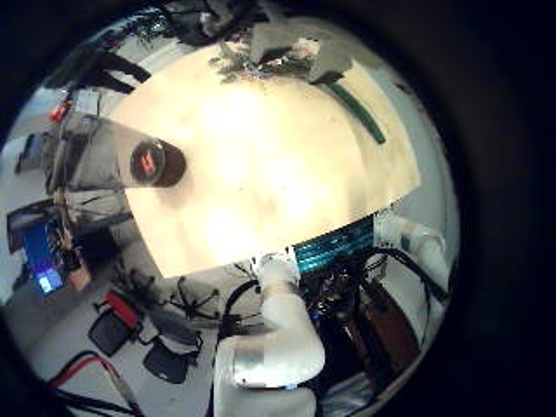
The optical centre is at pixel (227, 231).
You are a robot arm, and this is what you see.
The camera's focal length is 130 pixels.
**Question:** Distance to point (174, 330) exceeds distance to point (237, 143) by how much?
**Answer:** approx. 63.1 cm

